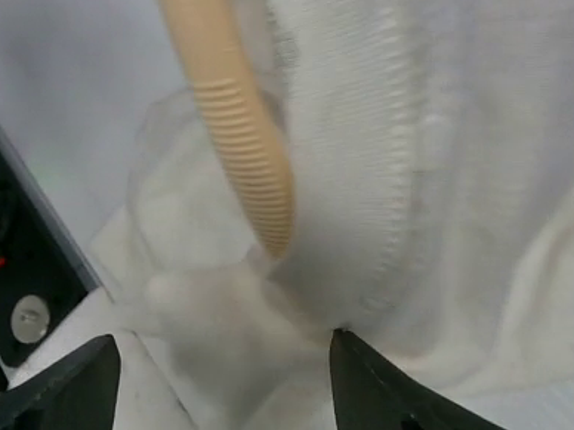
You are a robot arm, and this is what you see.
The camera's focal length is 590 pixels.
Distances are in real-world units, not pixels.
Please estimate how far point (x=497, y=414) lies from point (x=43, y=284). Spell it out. twenty-six centimetres
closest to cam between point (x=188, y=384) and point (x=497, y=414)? point (x=497, y=414)
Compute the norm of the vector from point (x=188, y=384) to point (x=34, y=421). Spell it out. twenty-one centimetres
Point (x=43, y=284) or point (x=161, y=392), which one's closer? point (x=161, y=392)
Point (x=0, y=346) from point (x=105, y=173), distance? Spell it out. thirteen centimetres
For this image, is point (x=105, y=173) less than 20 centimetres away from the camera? no
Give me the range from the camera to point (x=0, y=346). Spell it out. thirty-four centimetres
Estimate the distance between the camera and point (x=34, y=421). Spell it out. nine centimetres
